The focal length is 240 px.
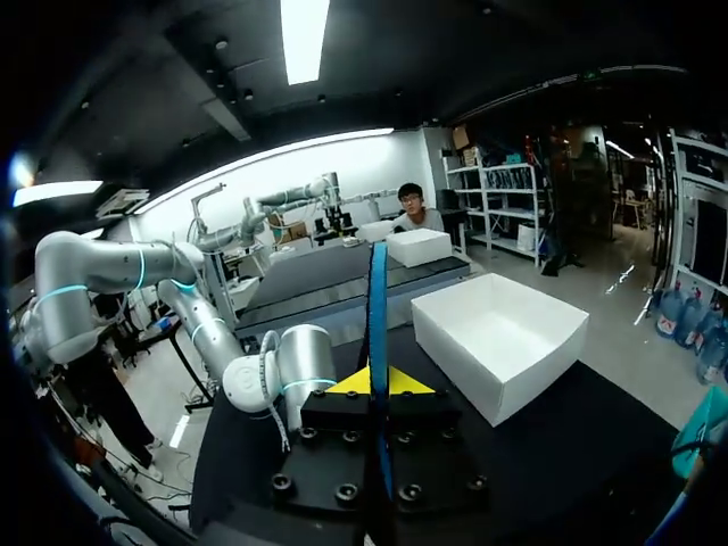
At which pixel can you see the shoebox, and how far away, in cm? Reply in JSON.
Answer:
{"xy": [501, 342], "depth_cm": 59.2}

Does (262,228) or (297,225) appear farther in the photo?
(297,225)

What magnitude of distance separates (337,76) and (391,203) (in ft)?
8.31

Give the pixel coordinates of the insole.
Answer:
[375,300]

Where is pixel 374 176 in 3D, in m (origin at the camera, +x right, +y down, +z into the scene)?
(-0.123, -2.008, 4.351)

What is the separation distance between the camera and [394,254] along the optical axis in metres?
1.58

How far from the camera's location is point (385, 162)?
4.33 m

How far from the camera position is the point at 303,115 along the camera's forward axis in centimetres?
363.9

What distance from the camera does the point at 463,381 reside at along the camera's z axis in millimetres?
454

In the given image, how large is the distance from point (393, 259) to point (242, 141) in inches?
166.47

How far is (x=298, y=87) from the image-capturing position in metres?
2.73

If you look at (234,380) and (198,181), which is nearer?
(234,380)

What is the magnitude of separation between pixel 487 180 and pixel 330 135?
2.89 meters

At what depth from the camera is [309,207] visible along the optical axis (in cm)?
411.1

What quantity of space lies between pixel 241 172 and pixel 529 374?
4.98m

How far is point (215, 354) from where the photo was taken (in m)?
0.39

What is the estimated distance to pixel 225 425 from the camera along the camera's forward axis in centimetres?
45.1

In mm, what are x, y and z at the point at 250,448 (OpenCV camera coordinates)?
(-301, 389, 388)

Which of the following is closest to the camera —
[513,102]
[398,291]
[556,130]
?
[398,291]
